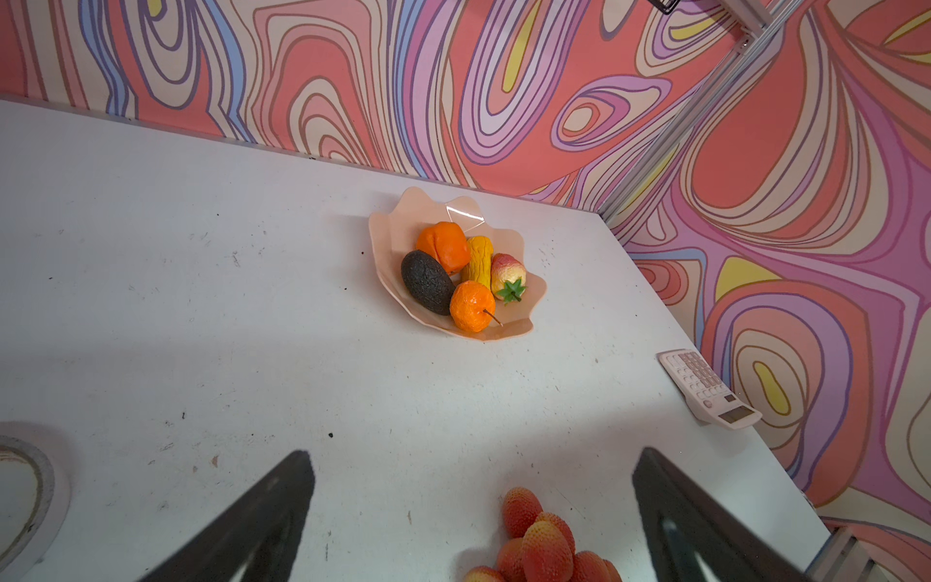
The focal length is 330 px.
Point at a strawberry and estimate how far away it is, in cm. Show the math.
Pixel: (509, 273)
Edges: (490, 278), (526, 278)
Span in the image = 526 - 490 = 36 px
Real span ≈ 4.8 cm
Depth = focal length * real span / span in the image = 330 * 4.8 / 36 = 44.0 cm
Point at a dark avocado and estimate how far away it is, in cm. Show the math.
Pixel: (428, 282)
Edges: (407, 255), (449, 310)
Span in the image = sqrt((449 - 407)^2 + (310 - 255)^2) = 69 px
Real span ≈ 8.3 cm
Depth = focal length * real span / span in the image = 330 * 8.3 / 69 = 39.7 cm
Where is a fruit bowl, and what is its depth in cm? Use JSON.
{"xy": [395, 229], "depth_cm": 44.7}
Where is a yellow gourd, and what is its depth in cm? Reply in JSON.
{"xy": [480, 261], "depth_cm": 45.9}
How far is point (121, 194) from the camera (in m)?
0.36
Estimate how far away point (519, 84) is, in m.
0.59
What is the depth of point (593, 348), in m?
0.54
